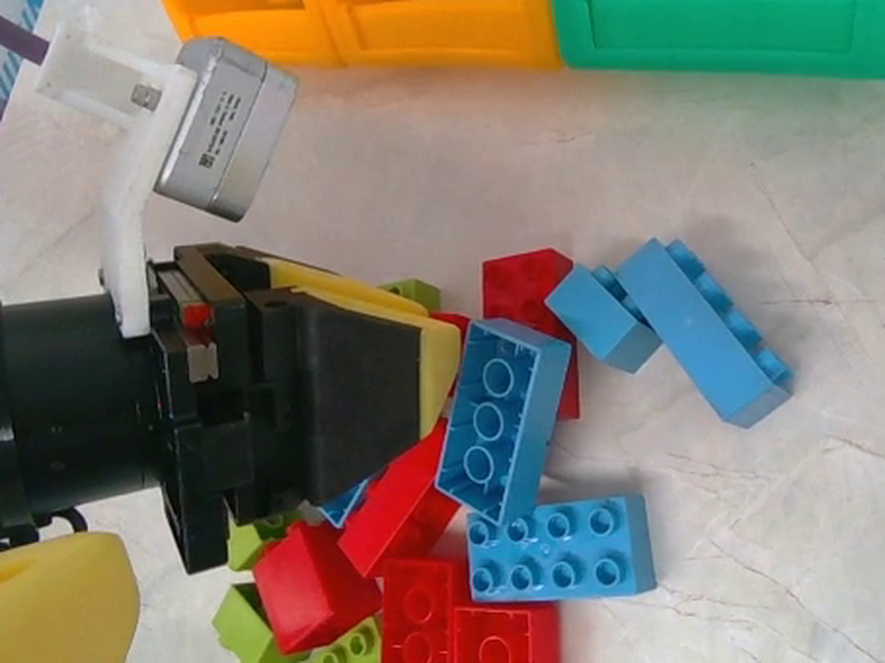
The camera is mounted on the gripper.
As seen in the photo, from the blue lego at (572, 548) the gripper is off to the left.
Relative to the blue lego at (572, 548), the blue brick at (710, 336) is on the right in the image.
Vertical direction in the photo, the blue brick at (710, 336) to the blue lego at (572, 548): down.
